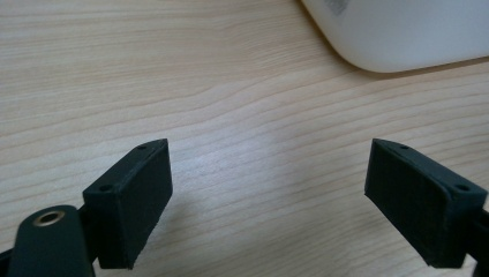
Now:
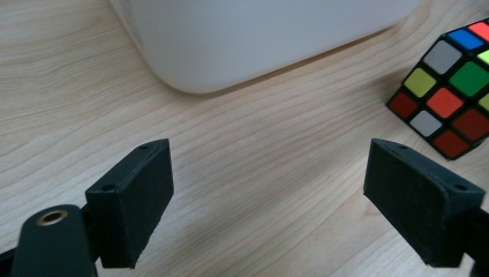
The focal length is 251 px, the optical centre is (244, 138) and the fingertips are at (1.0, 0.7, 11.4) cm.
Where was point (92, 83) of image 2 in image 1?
[263, 44]
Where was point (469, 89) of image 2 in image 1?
out of view
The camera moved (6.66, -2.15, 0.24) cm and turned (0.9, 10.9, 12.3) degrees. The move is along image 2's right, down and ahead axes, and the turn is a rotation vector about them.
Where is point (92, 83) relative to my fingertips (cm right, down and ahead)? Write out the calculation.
Same point in image 1: (263, 44)
Lens distortion: small
With the camera's turn undone = (263, 44) rotated by (-0.9, -10.9, -12.3) degrees = (195, 51)
Disparity in x = 195 - 92 = 103 px
Pixels from centre = 195 - 244 = -49 px
Depth = (focal length * move right - pixels from centre * move ahead) / disparity = (251 * 6.66 - (-49) * 0.24) / 103 = (1671.66 - (-11.76)) / 103 = 1683.42 / 103 = 16.3 cm
Right of the camera = (x - centre x) * depth / focal length = (92 - 244) * 16.3 / 251 = -9.9 cm
Down from the camera = (y - centre y) * depth / focal length = (83 - 138) * 16.3 / 251 = -3.6 cm
From the fingertips = (right, down, depth) - fingertips = (-9.9, -3.6, 16.3) - (1.0, 0.7, 11.4) = (-10.9, -4.3, 4.9) cm
Would closing now pinch that exact spot? no
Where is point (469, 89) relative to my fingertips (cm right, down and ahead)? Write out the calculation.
Same point in image 1: out of view, so can't triangulate
Depth: about 13.5 cm
Right of the camera = (x - centre x) * depth / focal length = (469 - 244) * 13.5 / 251 = 12.1 cm
Down from the camera = (y - centre y) * depth / focal length = (89 - 138) * 13.5 / 251 = -2.6 cm
From the fingertips = (right, down, depth) - fingertips = (12.1, -2.6, 13.5) - (1.0, 0.7, 11.4) = (11.1, -3.3, 2.1) cm
Would closing now pinch that exact spot? no
